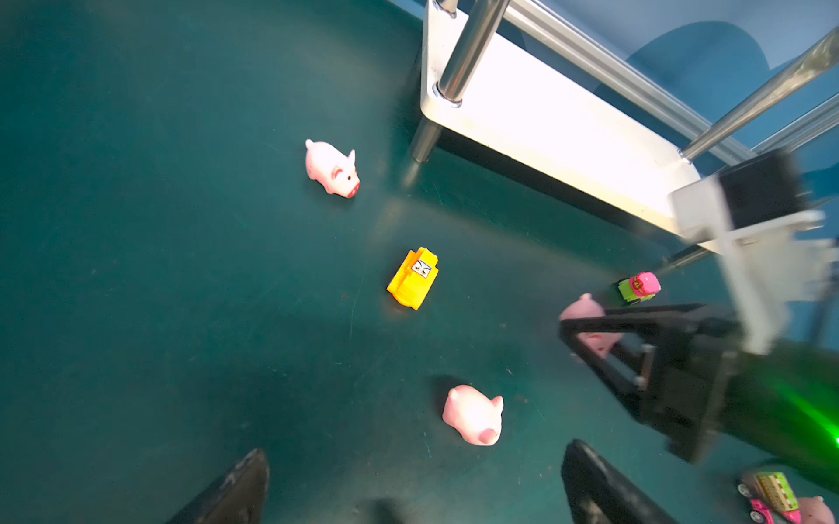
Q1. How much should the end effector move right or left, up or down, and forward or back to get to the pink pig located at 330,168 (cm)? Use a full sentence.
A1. Along the gripper's own axes, the pink pig located at 330,168 is offset from the fingertips by 6.3 centimetres to the left, 6.4 centimetres up and 18.8 centimetres forward.

